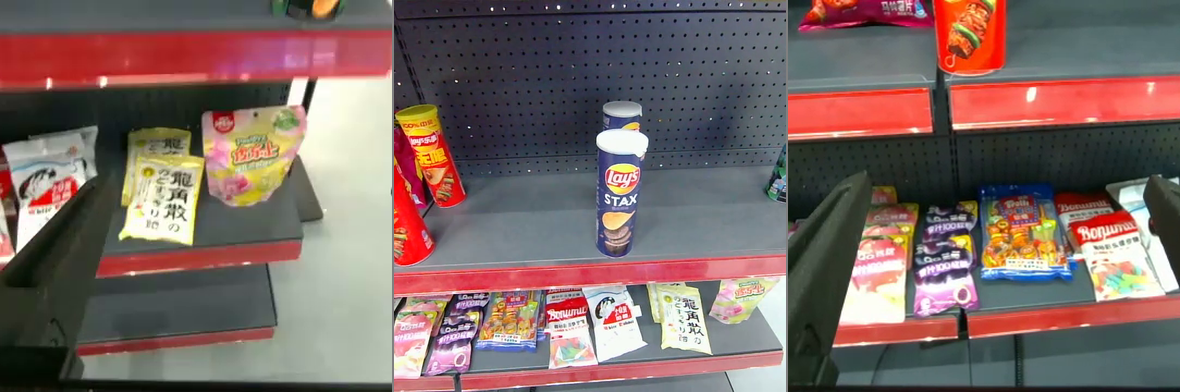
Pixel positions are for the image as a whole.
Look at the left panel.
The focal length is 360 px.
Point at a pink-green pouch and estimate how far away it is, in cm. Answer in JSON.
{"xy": [253, 152], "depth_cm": 59.1}
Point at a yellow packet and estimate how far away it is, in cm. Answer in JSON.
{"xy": [164, 200], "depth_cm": 65.6}
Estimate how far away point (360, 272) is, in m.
1.199
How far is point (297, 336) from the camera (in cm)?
107.1
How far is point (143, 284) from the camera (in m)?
1.021
